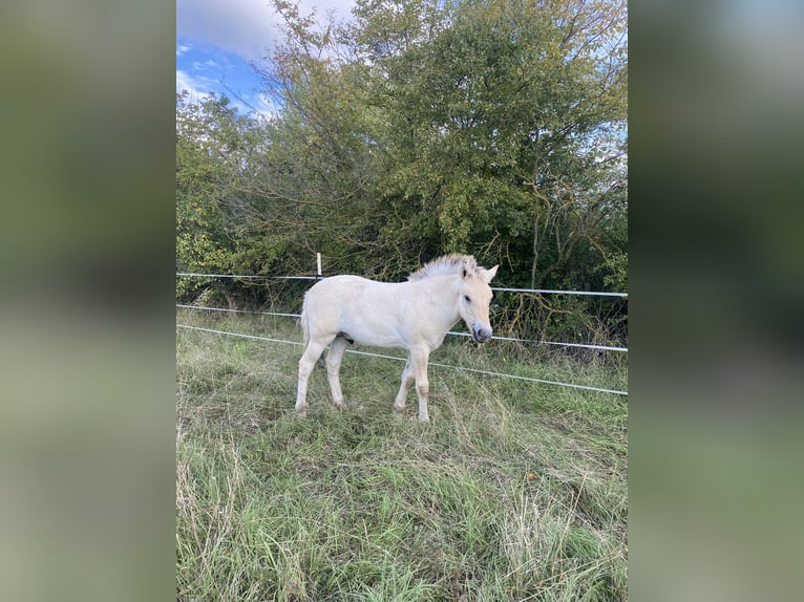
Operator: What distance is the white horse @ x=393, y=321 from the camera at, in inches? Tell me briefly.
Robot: The camera is separated from the white horse @ x=393, y=321 by 117.4 inches.
